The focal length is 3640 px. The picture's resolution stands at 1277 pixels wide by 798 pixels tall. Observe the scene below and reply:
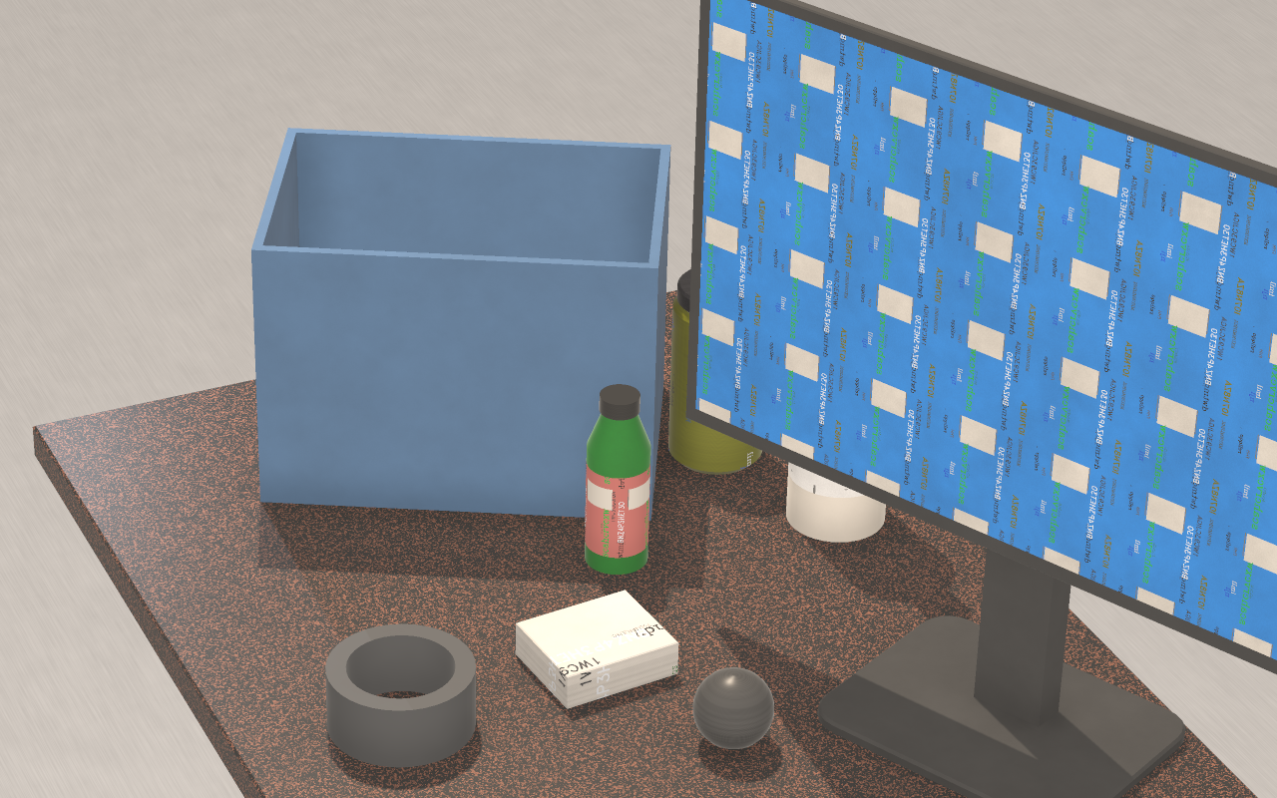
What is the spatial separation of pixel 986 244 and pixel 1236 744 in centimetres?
156.8

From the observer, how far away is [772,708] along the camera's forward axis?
2.516 meters

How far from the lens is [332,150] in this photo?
284.8 centimetres

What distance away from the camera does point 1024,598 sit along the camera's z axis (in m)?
2.506

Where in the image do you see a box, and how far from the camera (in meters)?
[597,648], 2.583 meters

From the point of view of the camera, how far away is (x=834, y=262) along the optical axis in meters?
2.481

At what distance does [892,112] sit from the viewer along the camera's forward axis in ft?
7.857

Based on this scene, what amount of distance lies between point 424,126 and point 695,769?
102.89 inches

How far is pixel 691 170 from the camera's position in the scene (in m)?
4.930

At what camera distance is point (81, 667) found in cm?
390.3

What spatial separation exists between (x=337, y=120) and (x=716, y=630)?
8.162ft

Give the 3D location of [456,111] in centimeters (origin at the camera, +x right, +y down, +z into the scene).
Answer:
(-25.3, -40.1, 506.6)

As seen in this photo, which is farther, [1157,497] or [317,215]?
[317,215]

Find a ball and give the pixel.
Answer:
(733,708)

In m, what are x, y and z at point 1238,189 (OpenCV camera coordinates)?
(0.369, -0.129, 2.240)

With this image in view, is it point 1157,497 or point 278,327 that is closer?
point 1157,497

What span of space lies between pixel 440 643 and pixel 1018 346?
46.4 centimetres

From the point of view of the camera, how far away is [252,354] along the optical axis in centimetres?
448.0

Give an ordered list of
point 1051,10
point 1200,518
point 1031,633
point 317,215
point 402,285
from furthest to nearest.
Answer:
point 1051,10
point 317,215
point 402,285
point 1031,633
point 1200,518
